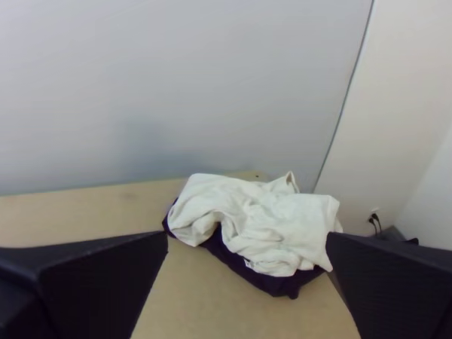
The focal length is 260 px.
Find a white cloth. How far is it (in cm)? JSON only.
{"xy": [277, 221], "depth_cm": 36.8}
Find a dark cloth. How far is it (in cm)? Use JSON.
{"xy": [277, 285], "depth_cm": 35.3}
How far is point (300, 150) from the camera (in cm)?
75.8
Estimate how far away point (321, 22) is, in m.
0.524
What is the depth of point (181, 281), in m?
0.369
